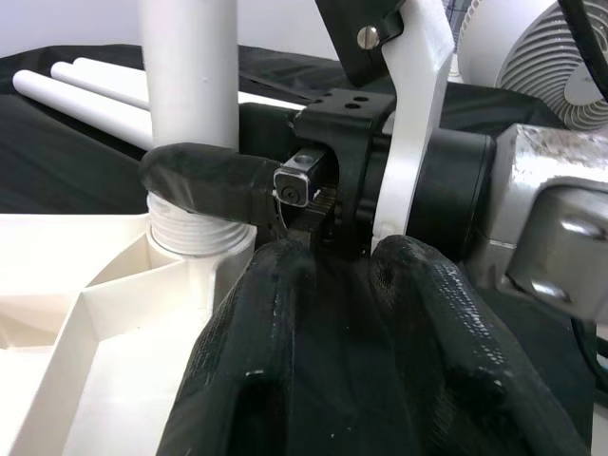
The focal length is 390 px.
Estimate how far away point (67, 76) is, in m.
0.403
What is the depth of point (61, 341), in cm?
13.6
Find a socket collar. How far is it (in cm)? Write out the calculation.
Pixel: (195, 237)
Opposite edges: (150, 218), (234, 246)
Span in the image = sqrt((234 - 150)^2 + (246 - 218)^2) = 89 px
Actual span: about 3.9 cm
Distance = focal length * actual span / span in the image = 390 * 3.9 / 89 = 17.1 cm
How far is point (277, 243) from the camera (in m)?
0.091
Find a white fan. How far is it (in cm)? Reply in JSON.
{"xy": [551, 66], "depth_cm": 52.5}
